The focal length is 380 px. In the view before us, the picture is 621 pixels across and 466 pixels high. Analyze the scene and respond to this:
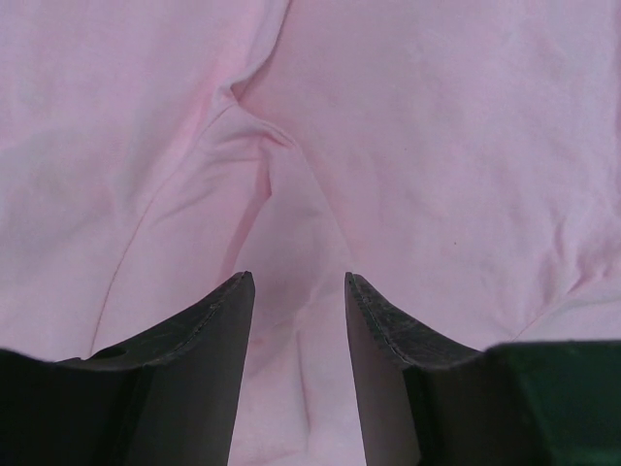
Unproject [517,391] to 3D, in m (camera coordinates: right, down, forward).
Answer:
(0.019, 0.014, 0.034)

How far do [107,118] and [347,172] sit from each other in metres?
0.113

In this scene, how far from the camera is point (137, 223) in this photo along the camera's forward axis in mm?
186

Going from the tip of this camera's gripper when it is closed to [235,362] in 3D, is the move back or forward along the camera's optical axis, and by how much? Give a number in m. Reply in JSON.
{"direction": "back", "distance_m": 0.028}

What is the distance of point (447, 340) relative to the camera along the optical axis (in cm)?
8.2

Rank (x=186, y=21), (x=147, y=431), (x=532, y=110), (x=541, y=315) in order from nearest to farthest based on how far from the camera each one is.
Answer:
(x=147, y=431) → (x=186, y=21) → (x=532, y=110) → (x=541, y=315)

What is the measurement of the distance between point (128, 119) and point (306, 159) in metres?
0.083

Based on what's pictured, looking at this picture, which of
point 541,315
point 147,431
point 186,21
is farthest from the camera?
point 541,315

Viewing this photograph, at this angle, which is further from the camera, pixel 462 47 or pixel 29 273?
pixel 29 273

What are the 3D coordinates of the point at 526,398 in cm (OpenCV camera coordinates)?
(1.9, 1.4, 3.3)

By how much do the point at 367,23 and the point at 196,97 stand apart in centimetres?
8.2

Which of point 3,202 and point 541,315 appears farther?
point 541,315

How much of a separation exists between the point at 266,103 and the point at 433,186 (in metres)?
0.091

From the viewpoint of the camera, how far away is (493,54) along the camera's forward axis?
172 mm

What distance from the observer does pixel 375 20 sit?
6.46 inches

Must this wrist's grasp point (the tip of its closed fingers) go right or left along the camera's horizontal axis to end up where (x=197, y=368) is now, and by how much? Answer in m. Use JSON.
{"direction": "left", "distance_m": 0.020}

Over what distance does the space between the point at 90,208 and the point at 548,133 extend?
0.742 feet

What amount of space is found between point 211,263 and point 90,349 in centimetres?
8.6

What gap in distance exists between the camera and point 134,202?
183mm

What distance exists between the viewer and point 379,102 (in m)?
0.176

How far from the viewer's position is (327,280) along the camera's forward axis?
0.670ft

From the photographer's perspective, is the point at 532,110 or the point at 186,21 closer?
the point at 186,21

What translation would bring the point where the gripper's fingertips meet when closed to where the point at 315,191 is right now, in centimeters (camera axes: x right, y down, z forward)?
(0.7, -3.9, 3.8)

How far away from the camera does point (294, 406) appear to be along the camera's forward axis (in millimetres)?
232

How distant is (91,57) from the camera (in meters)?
0.162

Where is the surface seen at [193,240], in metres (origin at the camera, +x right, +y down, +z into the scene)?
(-0.060, 0.001, 0.190)

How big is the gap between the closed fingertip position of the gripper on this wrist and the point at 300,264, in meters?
0.051
